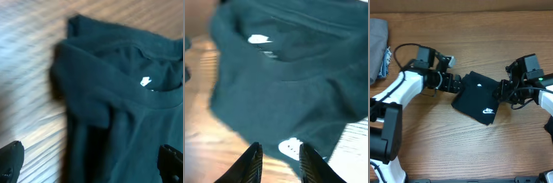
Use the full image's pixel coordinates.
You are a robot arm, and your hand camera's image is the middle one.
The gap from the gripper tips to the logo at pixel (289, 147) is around 10.5 centimeters.
